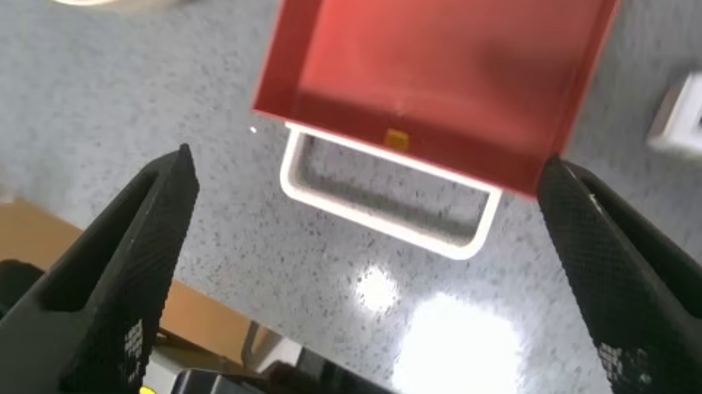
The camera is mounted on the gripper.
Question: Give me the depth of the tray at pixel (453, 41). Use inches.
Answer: 13.1 in

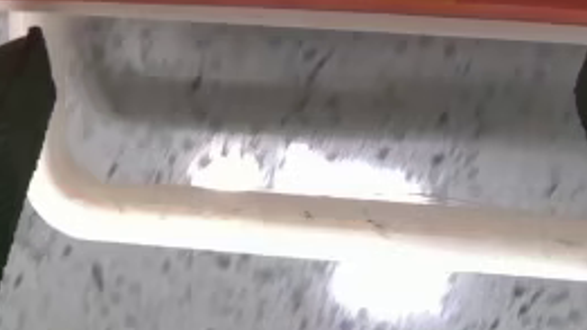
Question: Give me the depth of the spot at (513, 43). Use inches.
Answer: 6.8 in

